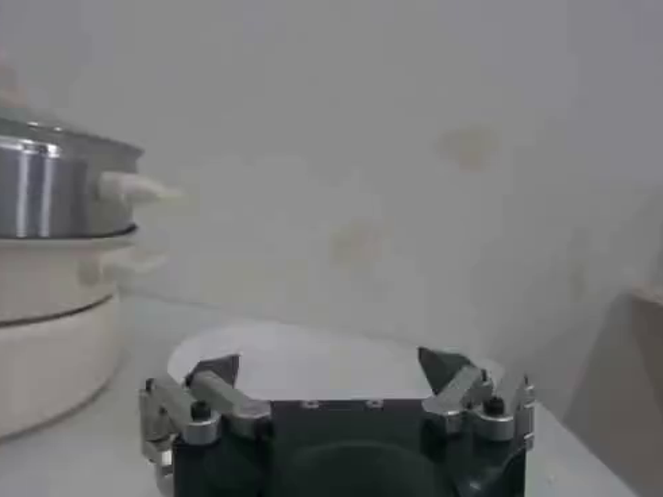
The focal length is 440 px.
distance from camera to the spot at pixel (x=204, y=135) (centimetres) = 68.6
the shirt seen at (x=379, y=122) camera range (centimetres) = Shirt not visible
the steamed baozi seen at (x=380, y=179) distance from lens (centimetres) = Not found
direct distance the spot at pixel (x=303, y=350)–the plate seen at (x=282, y=350) (centimetres) = 2.9
